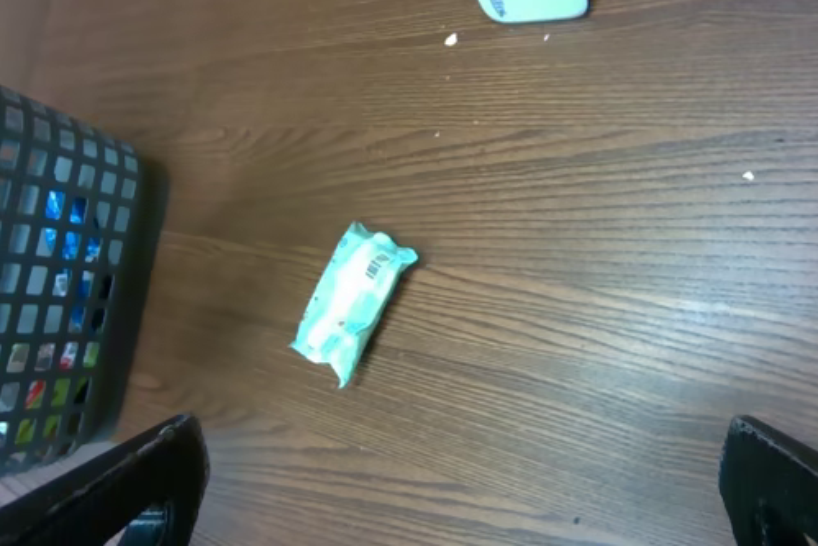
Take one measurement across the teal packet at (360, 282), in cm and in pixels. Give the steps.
Real span ≈ 12.4 cm
Opposite edges: (315, 362), (387, 235)
Span in the image = √((387 − 315)² + (362 − 235)²) = 146 px
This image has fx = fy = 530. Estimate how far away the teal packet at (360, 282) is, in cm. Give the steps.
Depth = focal length × real span / span in the image = 530 × 12.4 / 146 = 45.0 cm
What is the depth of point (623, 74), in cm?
40.6
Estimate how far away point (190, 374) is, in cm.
55.8
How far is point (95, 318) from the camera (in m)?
0.553
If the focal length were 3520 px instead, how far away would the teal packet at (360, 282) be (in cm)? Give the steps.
Depth = focal length × real span / span in the image = 3520 × 12.4 / 146 = 299.0 cm
